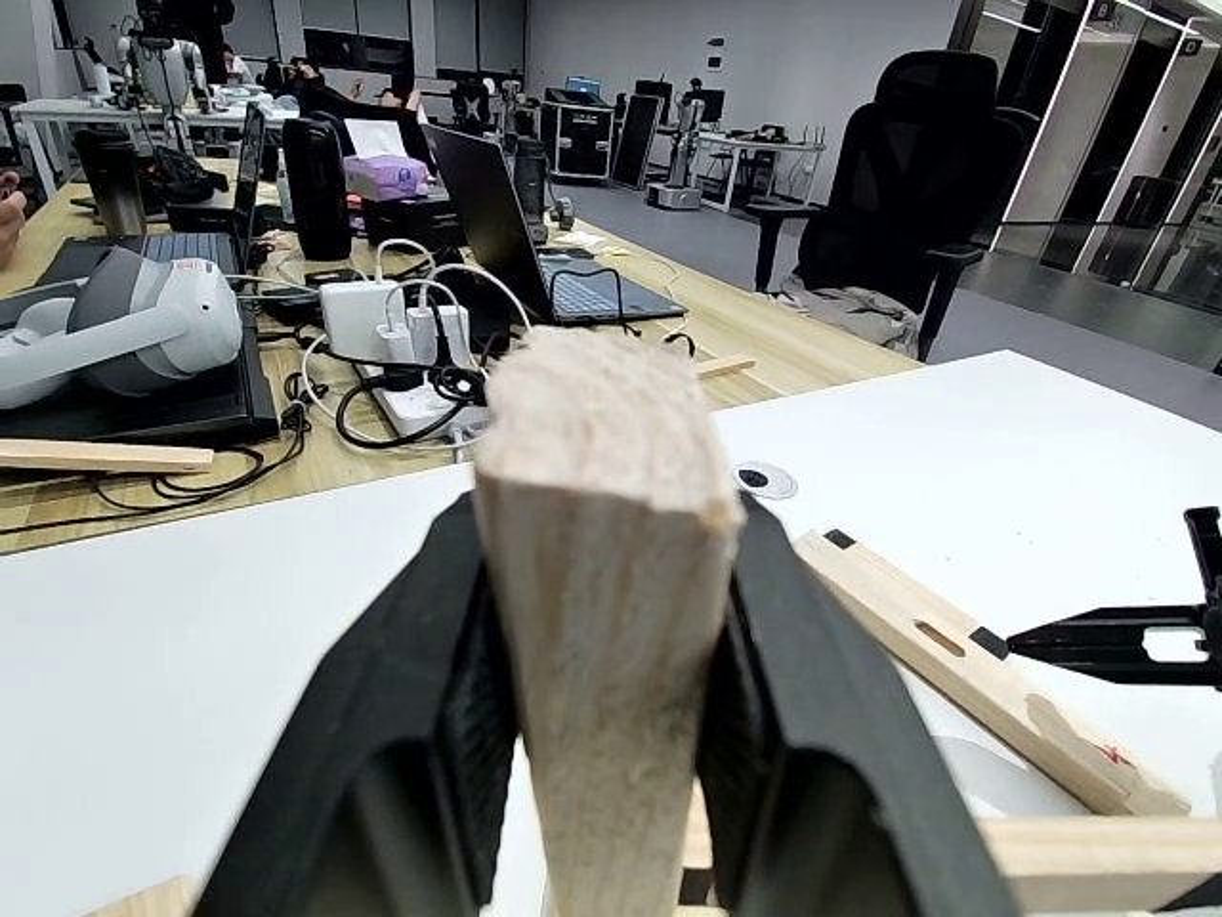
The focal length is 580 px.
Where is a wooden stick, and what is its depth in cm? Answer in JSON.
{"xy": [608, 514], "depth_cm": 5.6}
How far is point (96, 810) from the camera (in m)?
0.253
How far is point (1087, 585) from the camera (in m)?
0.446
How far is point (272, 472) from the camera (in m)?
0.478
